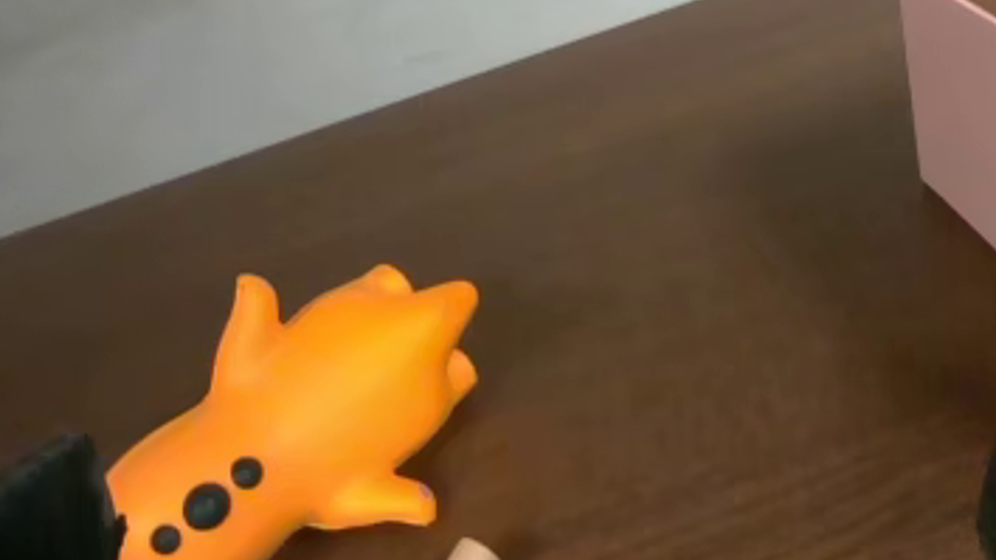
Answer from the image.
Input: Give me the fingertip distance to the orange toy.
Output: 23.1 cm
